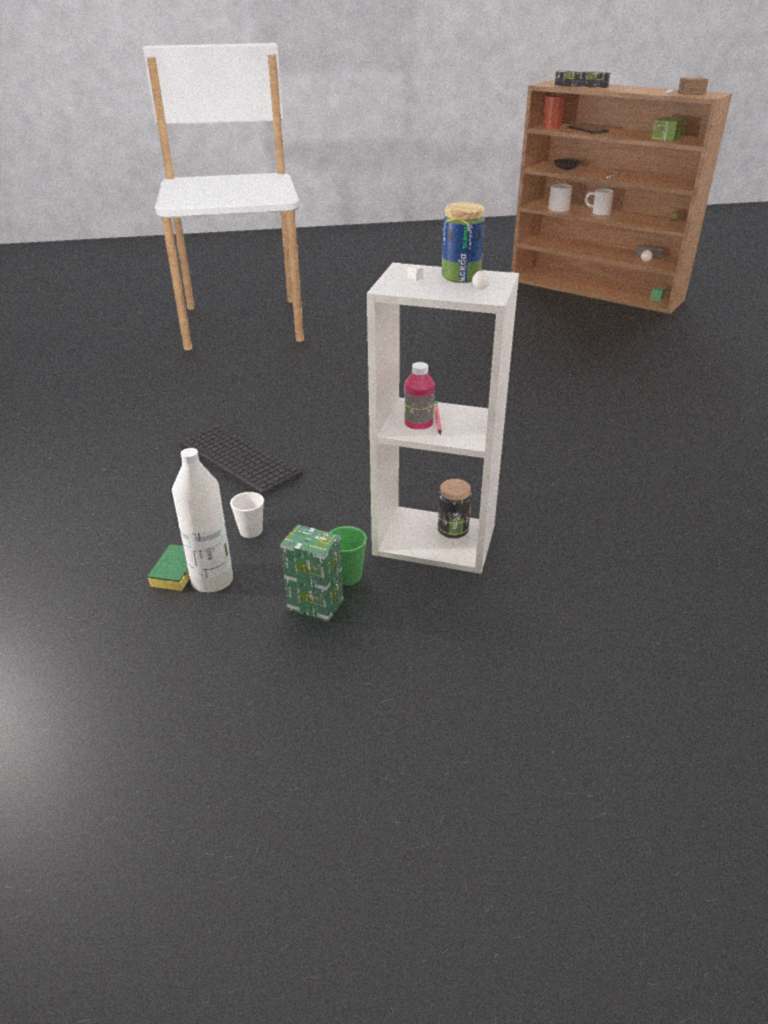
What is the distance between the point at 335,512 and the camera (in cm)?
180.2

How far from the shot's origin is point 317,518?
178.3 cm

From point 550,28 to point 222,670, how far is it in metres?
3.405

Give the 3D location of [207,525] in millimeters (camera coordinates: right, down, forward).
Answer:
(-344, 26, 1481)

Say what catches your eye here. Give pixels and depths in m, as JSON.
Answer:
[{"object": "jar", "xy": [462, 241], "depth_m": 1.320}, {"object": "sponge", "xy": [170, 569], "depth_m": 1.588}]

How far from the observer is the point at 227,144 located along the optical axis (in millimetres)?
3504

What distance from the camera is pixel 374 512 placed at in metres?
1.601

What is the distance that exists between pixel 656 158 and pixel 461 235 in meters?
1.841

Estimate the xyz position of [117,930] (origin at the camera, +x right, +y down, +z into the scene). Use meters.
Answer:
(-0.358, 0.563, 1.023)

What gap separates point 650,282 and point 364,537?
79.09 inches

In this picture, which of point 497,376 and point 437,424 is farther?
point 437,424

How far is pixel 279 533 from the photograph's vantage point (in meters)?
1.736

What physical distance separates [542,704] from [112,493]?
1155 millimetres

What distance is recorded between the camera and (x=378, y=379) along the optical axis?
1.440m

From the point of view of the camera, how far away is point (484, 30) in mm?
3422

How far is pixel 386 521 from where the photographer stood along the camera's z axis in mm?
1695

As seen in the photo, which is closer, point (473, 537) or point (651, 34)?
point (473, 537)

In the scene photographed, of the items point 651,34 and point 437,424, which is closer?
point 437,424
